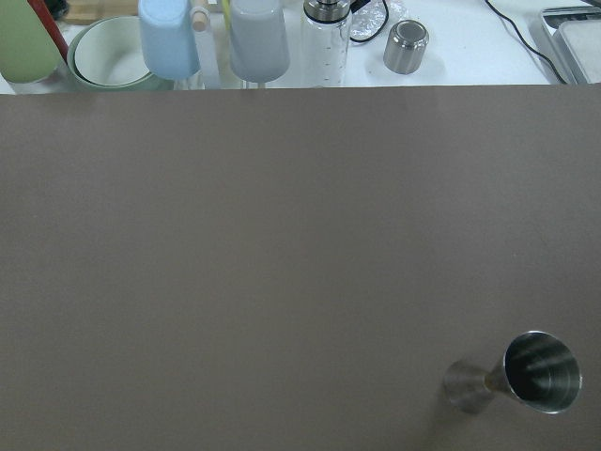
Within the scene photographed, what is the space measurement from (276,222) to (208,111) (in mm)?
155

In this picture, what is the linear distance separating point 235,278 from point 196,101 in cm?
21.1

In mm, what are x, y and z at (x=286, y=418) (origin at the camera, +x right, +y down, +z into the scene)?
(-11, 152, 350)

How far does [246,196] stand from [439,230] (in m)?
0.19

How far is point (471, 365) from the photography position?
0.35 meters

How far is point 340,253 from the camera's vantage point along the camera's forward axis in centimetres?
41.3

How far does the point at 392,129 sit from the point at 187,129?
221 mm

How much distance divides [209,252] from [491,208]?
0.28m

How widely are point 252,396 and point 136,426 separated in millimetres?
93

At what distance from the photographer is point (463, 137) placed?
0.47 meters

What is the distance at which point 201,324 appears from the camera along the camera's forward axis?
380 millimetres

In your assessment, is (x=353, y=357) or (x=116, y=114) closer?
(x=353, y=357)

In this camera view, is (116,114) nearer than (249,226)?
No

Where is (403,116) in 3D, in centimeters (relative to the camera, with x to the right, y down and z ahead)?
(11.4, -12.4, 48.5)

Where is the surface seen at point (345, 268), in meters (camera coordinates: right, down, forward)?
(0.041, 0.037, 0.406)

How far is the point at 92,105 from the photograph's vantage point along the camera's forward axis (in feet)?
1.57

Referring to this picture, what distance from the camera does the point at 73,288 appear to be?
390mm

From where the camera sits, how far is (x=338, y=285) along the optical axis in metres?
0.40

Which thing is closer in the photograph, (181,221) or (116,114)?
(181,221)

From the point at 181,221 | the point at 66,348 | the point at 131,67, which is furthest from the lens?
the point at 131,67

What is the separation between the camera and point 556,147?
0.47 meters

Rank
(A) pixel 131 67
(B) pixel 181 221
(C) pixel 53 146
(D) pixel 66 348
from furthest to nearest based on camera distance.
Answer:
(A) pixel 131 67 → (C) pixel 53 146 → (B) pixel 181 221 → (D) pixel 66 348

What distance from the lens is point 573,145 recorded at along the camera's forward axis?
47.5cm
